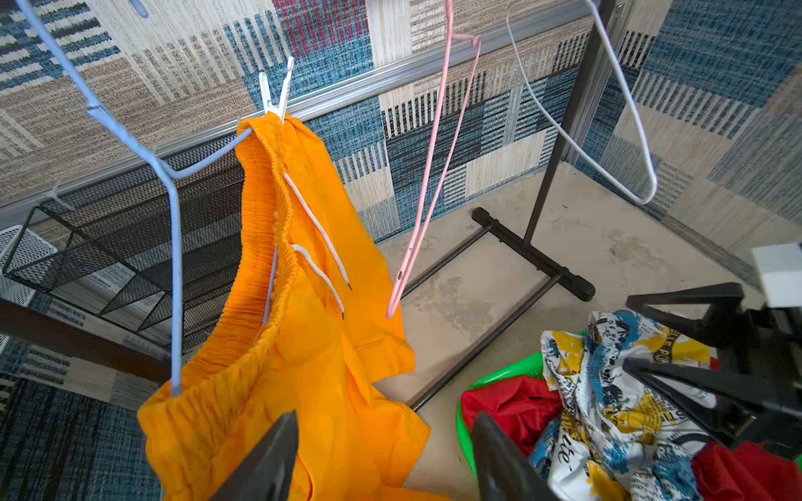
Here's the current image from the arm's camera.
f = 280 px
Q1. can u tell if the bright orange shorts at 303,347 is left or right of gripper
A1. left

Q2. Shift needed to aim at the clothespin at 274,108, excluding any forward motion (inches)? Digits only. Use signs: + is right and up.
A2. [-4.9, 2.9]

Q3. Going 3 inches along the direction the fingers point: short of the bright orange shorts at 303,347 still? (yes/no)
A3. Yes.

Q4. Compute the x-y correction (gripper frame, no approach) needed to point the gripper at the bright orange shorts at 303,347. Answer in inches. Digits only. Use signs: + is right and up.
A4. [-2.6, -3.2]

